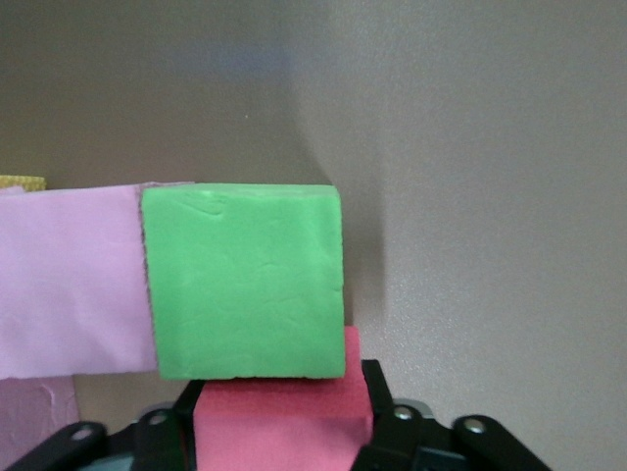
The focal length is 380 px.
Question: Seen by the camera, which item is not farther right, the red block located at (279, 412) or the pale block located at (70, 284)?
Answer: The pale block.

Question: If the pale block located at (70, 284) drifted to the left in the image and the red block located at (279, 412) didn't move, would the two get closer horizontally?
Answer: No.

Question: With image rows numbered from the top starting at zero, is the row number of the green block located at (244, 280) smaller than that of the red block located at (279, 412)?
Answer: Yes.

